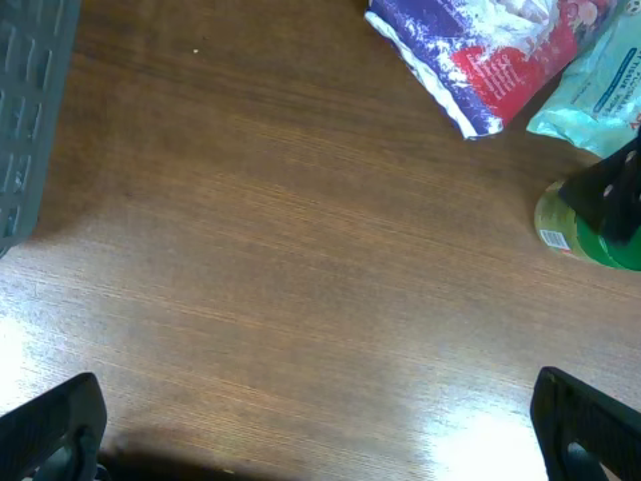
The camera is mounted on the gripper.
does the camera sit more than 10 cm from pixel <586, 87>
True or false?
true

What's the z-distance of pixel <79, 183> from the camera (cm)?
34.7 cm

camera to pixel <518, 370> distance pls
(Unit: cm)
37.6 cm

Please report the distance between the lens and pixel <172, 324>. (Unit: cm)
36.2 cm

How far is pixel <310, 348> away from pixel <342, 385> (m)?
0.043 m

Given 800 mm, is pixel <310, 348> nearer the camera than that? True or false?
true

